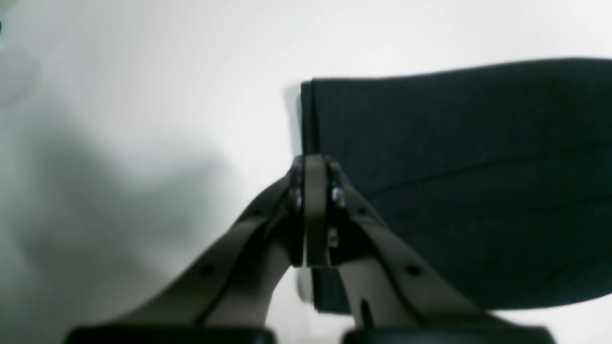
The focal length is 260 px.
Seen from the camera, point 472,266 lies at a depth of 181 mm.
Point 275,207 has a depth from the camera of 88 mm.
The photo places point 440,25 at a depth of 201 mm.
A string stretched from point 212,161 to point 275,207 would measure 145 mm.
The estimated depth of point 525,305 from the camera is 174 mm.
